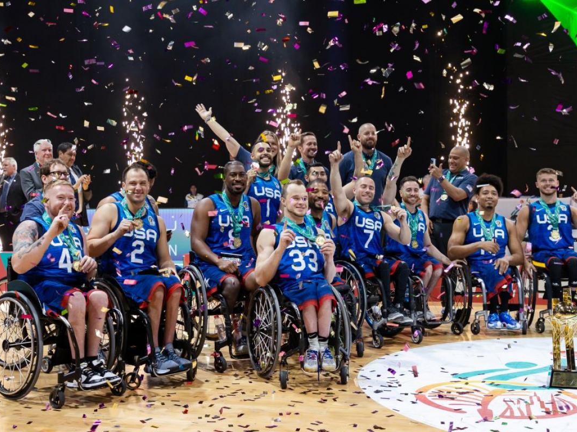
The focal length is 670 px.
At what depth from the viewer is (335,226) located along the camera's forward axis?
5359 millimetres

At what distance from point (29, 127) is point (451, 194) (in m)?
10.4

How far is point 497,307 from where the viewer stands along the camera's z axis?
5.80 metres

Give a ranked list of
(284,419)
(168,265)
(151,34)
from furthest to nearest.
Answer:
1. (151,34)
2. (168,265)
3. (284,419)

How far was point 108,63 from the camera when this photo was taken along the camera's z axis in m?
13.8

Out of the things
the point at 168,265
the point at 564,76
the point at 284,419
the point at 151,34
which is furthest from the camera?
the point at 151,34

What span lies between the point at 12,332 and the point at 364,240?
270 centimetres

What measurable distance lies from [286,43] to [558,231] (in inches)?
332

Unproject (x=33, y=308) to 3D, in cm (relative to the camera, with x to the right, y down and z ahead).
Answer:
(-132, 48, 348)

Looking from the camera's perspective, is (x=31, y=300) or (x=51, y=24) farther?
(x=51, y=24)

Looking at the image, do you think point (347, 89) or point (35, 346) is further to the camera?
point (347, 89)

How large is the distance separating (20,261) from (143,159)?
35.5ft

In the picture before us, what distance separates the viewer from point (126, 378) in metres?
4.02

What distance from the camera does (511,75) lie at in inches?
461

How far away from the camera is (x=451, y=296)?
561 cm

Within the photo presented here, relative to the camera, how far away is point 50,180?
14.0 feet

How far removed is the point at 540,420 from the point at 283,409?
1.30 meters

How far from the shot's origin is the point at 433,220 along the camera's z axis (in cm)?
649

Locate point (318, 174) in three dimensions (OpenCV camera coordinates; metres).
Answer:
(0.24, -0.33, 5.30)

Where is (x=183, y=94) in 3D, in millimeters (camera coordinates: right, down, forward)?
(-2222, -2559, 14097)

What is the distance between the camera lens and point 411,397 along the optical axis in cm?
377

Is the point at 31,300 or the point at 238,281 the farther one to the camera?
the point at 238,281

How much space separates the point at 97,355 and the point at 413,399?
180cm
